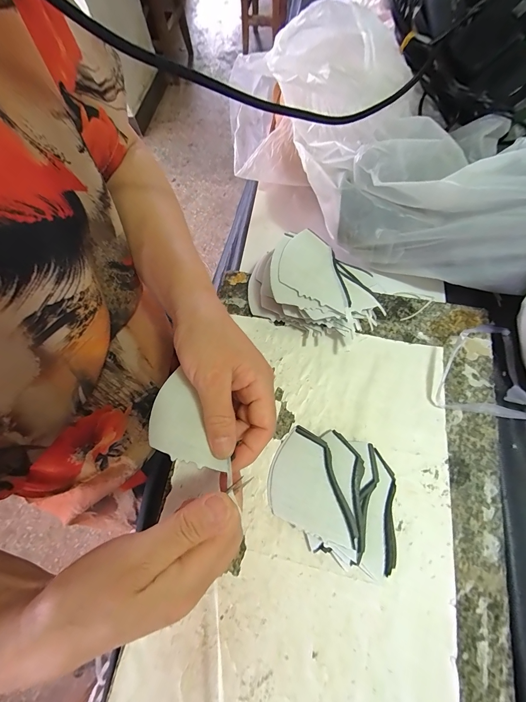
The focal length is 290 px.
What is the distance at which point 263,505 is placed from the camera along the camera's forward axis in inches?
10.37

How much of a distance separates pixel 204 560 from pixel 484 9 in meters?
0.541

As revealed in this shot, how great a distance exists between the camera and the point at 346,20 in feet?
0.913

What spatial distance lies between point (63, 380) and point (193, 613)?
0.731ft

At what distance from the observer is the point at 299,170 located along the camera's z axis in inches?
14.88

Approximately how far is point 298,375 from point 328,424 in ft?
0.185

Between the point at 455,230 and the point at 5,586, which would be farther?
the point at 455,230

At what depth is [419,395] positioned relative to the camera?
291 millimetres

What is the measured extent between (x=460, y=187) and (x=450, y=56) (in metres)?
0.143

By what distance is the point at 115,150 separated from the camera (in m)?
0.263

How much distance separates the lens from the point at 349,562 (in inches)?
9.30

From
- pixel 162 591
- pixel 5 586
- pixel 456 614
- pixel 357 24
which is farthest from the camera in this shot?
pixel 357 24

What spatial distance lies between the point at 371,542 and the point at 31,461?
12.02 inches

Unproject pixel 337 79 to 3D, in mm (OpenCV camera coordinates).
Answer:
(71, -259, 279)

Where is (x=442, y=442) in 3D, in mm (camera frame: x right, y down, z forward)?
(170, 86, 277)

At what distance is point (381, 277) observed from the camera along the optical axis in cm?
37.7

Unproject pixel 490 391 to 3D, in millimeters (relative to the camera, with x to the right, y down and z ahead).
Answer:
(227, 40, 291)

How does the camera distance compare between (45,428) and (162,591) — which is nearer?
(162,591)

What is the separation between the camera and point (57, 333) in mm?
238

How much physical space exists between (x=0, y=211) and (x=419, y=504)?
14.74 inches

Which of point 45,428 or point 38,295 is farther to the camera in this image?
point 45,428

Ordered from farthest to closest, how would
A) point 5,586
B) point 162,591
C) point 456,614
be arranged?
point 456,614
point 5,586
point 162,591

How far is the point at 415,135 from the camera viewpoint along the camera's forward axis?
0.865ft
